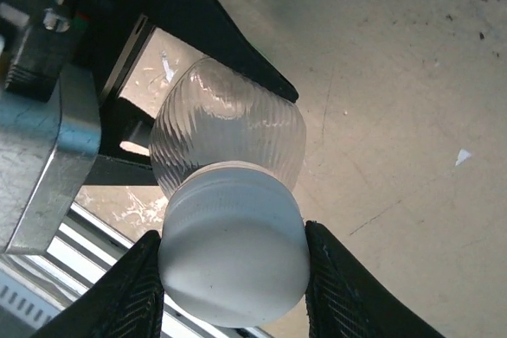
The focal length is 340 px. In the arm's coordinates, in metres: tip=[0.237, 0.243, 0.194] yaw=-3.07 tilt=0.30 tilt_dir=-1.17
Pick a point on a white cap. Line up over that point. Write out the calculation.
White cap: at (234, 251)
Where the gripper would land: (235, 244)
Error right in the image ≈ 0.001 m
Error up in the image ≈ 0.006 m, after correcting for the viewing angle (in raw pixels, the point is below the landing spot)
Image right, in the arm's axes = (cos(yaw), sin(yaw)) = (cos(-3.07), sin(-3.07)) = (-0.997, -0.072)
Image up, in the arm's axes = (-sin(yaw), cos(yaw)) = (0.072, -0.997)
Move = error right · image right + error up · image up = 0.001 · (-0.997, -0.072) + 0.006 · (0.072, -0.997) = (-0.001, -0.006) m
Target = tip + move = (0.237, 0.243) + (-0.001, -0.006) = (0.236, 0.237) m
Length of the move = √((-0.001)² + (-0.006)²) = 0.006 m
Already lined up (within 0.02 m)? 0.006 < 0.02, so yes
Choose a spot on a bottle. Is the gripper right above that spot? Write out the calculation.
Bottle: at (227, 143)
Where the gripper would land: (235, 244)
Error right in the image ≈ -0.007 m
Error up in the image ≈ 0.019 m
Image right, in the arm's axes = (cos(yaw), sin(yaw)) = (cos(-3.07), sin(-3.07)) = (-0.997, -0.072)
Image up, in the arm's axes = (-sin(yaw), cos(yaw)) = (0.072, -0.997)
Move = error right · image right + error up · image up = -0.007 · (-0.997, -0.072) + 0.019 · (0.072, -0.997) = (0.008, -0.018) m
Target = tip + move = (0.237, 0.243) + (0.008, -0.018) = (0.245, 0.225) m
Length of the move = √(0.008² + (-0.018)²) = 0.01970 m
Lined up (within 0.02 m)? 0.01970 < 0.02, so yes
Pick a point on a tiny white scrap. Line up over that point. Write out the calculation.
Tiny white scrap: at (464, 156)
Where the gripper would land: (235, 244)
Error right in the image ≈ 0.163 m
Error up in the image ≈ -0.025 m, after correcting for the viewing angle (in raw pixels, the point is above the landing spot)
Image right, in the arm's axes = (cos(yaw), sin(yaw)) = (cos(-3.07), sin(-3.07)) = (-0.997, -0.072)
Image up, in the arm's axes = (-sin(yaw), cos(yaw)) = (0.072, -0.997)
Move = error right · image right + error up · image up = 0.163 · (-0.997, -0.072) + (-0.025) · (0.072, -0.997) = (-0.164, 0.013) m
Target = tip + move = (0.237, 0.243) + (-0.164, 0.013) = (0.073, 0.256) m
Length of the move = √((-0.164)² + 0.013²) = 0.165 m
Already lined up (within 0.02 m)? 0.165 ≥ 0.02, so no
